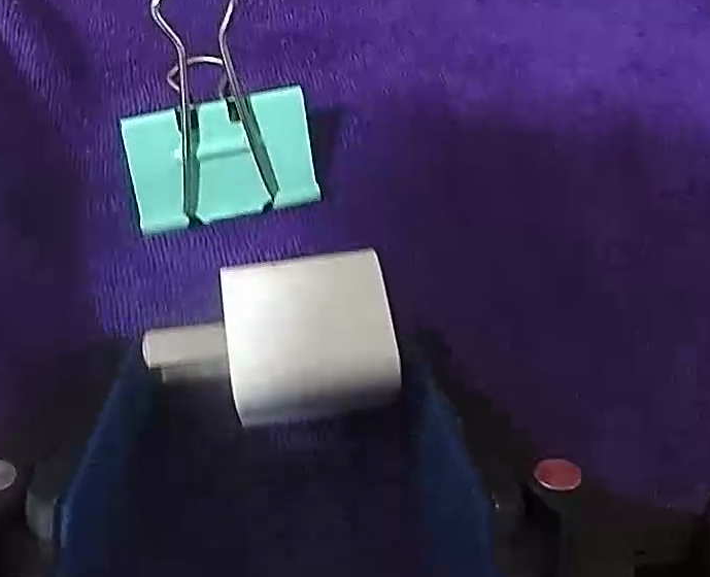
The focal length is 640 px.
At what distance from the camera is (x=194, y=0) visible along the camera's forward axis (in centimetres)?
16.0

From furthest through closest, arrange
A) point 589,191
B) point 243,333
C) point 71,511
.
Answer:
point 589,191
point 243,333
point 71,511

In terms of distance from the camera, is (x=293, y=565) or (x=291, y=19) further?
(x=291, y=19)

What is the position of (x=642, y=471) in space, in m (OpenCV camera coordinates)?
(0.064, 0.042, 0.126)

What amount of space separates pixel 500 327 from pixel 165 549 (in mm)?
83

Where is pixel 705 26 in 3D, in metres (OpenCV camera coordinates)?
(0.132, -0.089, 0.192)

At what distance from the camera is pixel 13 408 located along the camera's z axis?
0.321 feet

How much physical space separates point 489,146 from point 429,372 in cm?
7.3

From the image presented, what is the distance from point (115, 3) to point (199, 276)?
0.272ft

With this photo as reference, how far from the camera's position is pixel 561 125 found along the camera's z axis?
0.163 m

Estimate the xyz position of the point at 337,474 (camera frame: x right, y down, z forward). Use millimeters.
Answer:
(-3, 37, 121)

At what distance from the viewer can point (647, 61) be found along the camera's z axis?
17.9 cm

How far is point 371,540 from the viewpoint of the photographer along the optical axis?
0.116 metres

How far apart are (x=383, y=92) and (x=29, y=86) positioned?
3.60 inches

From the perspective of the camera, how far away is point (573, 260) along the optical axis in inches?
5.74

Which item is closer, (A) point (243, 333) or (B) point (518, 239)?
(A) point (243, 333)

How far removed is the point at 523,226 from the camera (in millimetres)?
148

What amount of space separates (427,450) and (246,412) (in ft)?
0.101

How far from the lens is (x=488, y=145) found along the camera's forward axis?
0.516 ft

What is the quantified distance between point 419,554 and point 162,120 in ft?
0.339

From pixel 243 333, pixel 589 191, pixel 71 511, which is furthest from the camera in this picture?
pixel 589 191

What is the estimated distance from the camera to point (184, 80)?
15.5 centimetres
